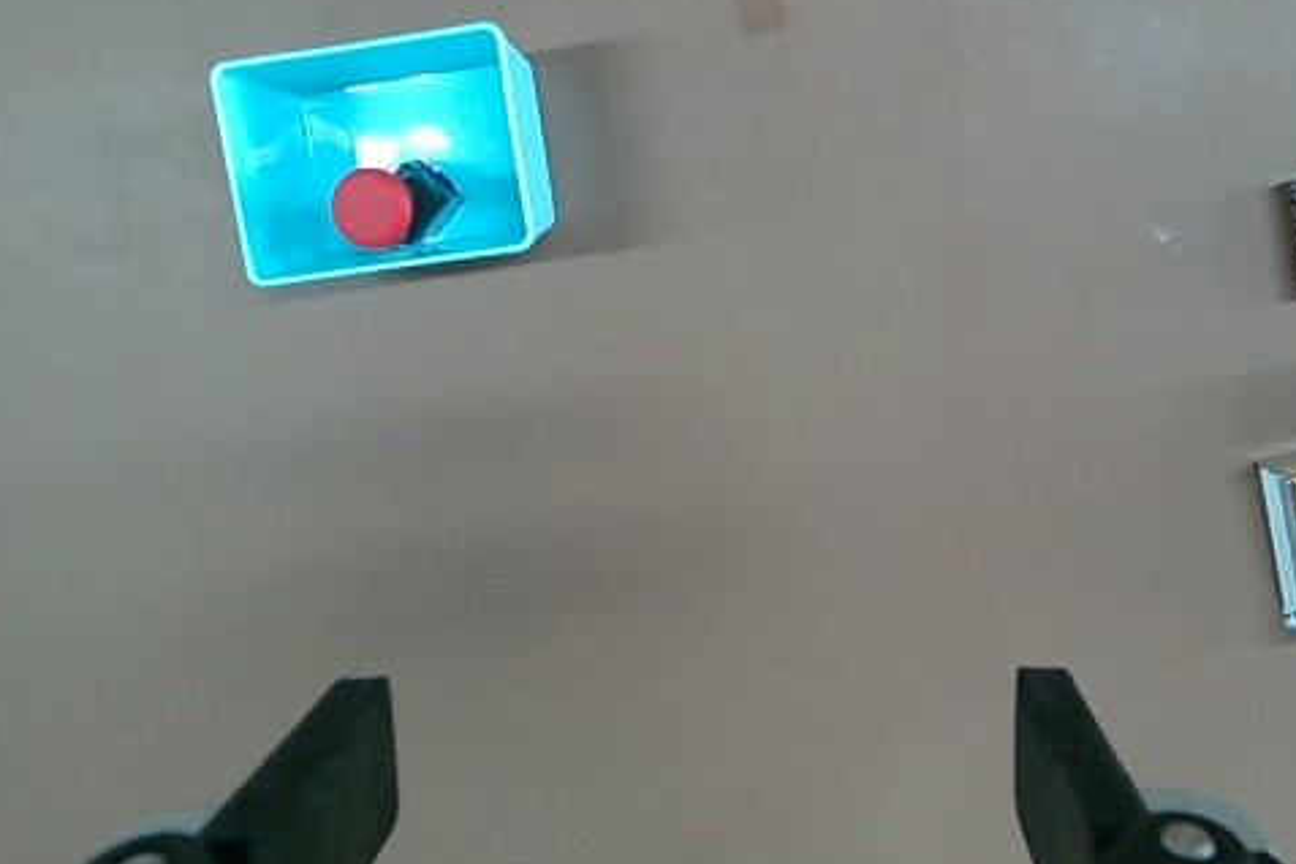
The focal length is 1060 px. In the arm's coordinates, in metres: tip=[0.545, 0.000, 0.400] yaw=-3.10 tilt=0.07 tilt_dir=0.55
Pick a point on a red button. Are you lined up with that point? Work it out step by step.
Red button: at (373, 199)
Spot straight below the gripper: (802, 322)
Gap right in the picture: about -0.199 m
Gap up in the picture: about 0.073 m
Picture right, in the arm's axes = (cos(yaw), sin(yaw)) = (cos(-3.10), sin(-3.10)) = (-0.999, -0.042)
Picture up, in the arm's axes = (-sin(yaw), cos(yaw)) = (0.042, -0.999)
Move = gap right * picture right + gap up * picture up = -0.199 * (-0.999, -0.042) + 0.073 * (0.042, -0.999) = (0.202, -0.065) m
Target = tip + move = (0.545, 0.000) + (0.202, -0.065) = (0.747, -0.065) m
Distance to move = sqrt(0.202^2 + (-0.065)^2) = 0.212 m
Lined up (within 0.02 m)? 0.212 >= 0.02, so no
